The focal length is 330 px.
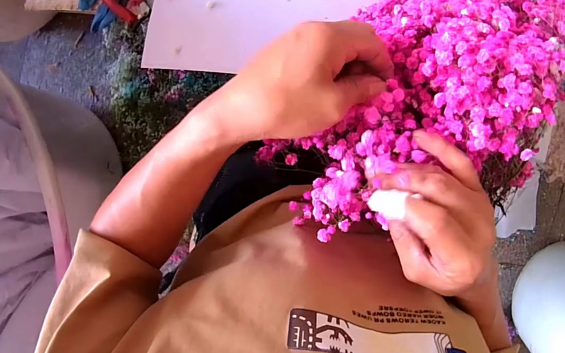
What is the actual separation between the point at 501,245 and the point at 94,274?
1.48 meters

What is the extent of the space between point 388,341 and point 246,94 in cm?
18.5

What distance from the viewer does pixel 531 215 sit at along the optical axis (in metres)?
1.14

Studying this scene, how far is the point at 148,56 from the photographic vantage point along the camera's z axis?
37.2 centimetres

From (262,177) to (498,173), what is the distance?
29.1 cm

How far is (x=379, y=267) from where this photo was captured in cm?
26.3

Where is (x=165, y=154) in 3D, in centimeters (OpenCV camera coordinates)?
(-8.5, -1.7, 22.4)

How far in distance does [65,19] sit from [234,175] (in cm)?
116.6

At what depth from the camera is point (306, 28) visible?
0.19 m

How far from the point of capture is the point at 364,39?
0.20m

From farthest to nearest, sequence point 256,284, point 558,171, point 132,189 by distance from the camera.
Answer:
point 558,171 > point 132,189 > point 256,284

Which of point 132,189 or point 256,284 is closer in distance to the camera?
point 256,284

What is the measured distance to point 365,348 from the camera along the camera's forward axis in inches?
6.98

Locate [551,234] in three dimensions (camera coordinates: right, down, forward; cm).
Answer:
(135.3, 26.5, 120.7)

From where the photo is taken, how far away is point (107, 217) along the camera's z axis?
25.8 centimetres

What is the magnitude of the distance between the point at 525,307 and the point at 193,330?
1483 mm

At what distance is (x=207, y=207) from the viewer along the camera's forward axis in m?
0.40

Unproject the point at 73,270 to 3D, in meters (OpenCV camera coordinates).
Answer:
(-0.180, 0.074, 0.225)

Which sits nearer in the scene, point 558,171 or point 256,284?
point 256,284

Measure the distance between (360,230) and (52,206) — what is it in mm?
504

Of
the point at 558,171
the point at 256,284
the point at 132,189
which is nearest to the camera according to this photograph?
the point at 256,284

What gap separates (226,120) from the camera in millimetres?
205
